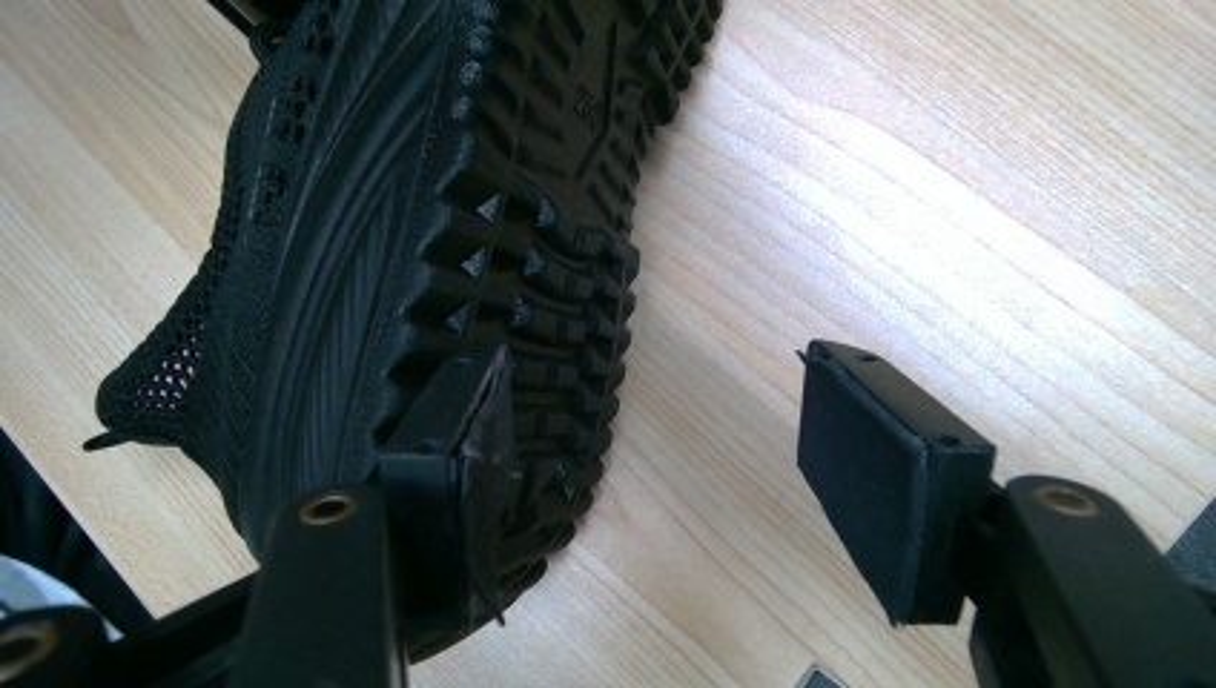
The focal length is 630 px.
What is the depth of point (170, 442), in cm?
16.1
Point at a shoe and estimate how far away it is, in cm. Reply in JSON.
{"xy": [445, 124], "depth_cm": 9.7}
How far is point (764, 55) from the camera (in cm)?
18.1
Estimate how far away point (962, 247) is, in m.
0.166
